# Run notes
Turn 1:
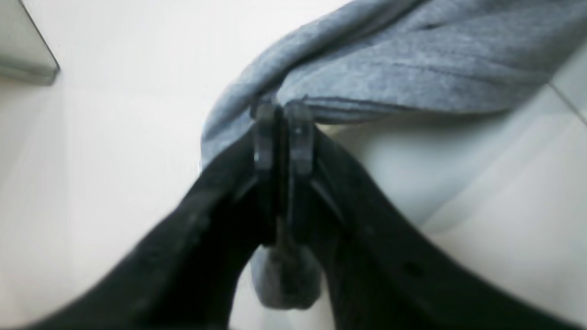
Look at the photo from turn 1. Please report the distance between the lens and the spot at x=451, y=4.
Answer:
The depth is 14.3 centimetres.
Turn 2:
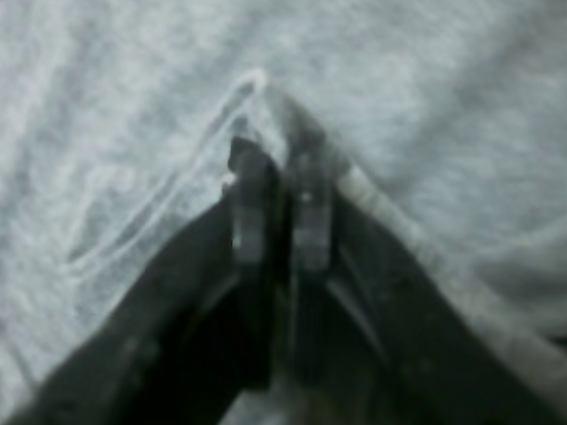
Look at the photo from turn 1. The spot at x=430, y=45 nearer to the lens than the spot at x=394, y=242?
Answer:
no
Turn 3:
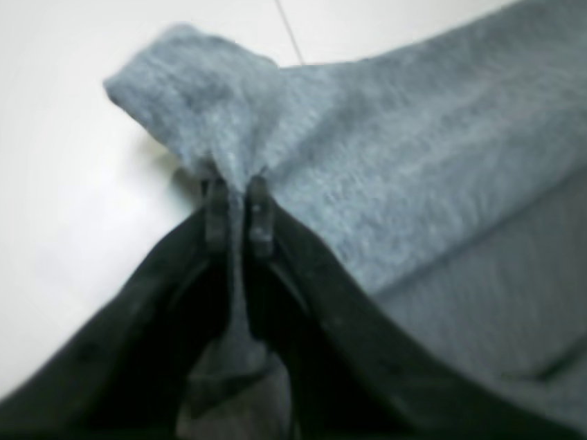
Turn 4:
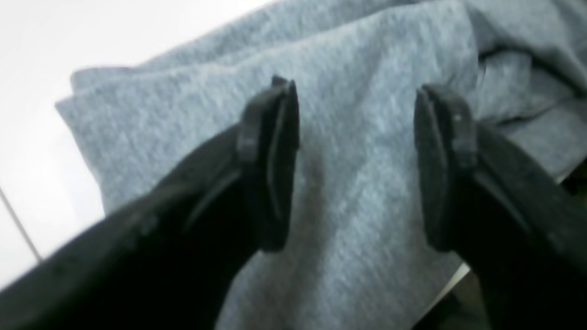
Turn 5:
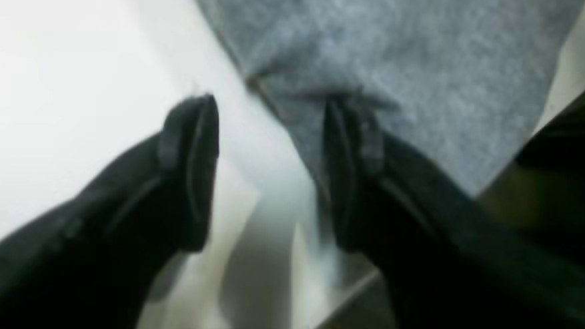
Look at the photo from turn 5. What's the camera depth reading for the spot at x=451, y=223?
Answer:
Roughly 6.5 centimetres.
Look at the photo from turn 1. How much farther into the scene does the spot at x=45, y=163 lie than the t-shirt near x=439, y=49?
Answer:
Something like 19.2 centimetres.
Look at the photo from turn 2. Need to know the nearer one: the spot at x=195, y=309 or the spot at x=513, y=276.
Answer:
That's the spot at x=195, y=309.
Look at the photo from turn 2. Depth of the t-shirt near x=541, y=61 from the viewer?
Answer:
Depth: 15.9 centimetres.
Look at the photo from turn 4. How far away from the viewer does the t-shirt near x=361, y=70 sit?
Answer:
The camera is 16.7 centimetres from the t-shirt near x=361, y=70.
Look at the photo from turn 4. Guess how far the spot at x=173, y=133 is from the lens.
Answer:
The depth is 15.6 centimetres.
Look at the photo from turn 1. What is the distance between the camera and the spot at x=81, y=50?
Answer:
It's 31.5 centimetres away.
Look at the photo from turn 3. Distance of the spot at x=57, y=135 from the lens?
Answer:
14.8 centimetres, roughly.
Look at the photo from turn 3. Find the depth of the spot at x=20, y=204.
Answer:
About 14.1 centimetres.
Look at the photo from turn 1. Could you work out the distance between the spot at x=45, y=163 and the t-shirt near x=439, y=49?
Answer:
About 37.6 centimetres, straight-line.
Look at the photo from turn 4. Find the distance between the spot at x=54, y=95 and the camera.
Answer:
About 19.3 centimetres.
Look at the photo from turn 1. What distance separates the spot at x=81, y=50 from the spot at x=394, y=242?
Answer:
Best guess: 36.3 centimetres.
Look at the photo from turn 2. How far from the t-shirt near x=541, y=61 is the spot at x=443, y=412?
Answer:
Best guess: 13.0 centimetres.
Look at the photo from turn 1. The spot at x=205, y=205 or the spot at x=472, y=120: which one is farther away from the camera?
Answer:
The spot at x=472, y=120 is further.
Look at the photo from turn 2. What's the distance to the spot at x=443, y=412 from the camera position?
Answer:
Somewhere near 6.0 centimetres.
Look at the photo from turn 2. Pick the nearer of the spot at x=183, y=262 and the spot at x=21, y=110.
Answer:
I'd say the spot at x=183, y=262.
